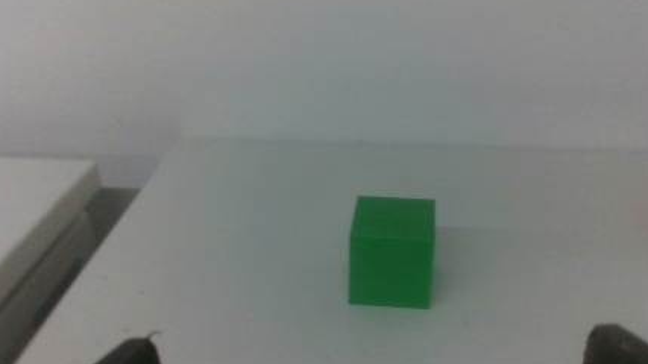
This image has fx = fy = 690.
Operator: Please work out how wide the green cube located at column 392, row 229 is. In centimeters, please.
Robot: 4.8
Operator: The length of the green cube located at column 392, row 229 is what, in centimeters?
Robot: 6.8
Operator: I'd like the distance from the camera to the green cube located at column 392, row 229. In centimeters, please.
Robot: 40.7
